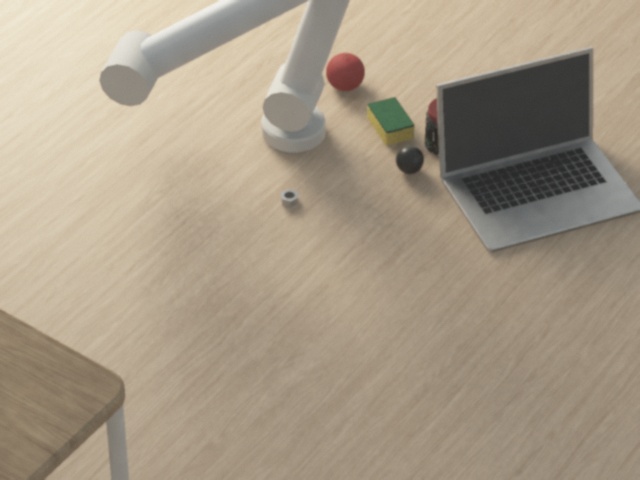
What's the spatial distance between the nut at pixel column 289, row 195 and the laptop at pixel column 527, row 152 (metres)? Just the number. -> 0.49
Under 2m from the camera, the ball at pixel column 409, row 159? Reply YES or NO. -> NO
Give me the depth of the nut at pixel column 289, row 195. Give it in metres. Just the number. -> 4.02
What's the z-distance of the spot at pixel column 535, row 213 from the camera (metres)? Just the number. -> 3.98
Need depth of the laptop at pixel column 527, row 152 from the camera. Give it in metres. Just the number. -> 4.10
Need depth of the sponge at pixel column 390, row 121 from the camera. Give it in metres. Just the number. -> 4.14
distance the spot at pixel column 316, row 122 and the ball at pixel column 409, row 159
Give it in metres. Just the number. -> 0.22
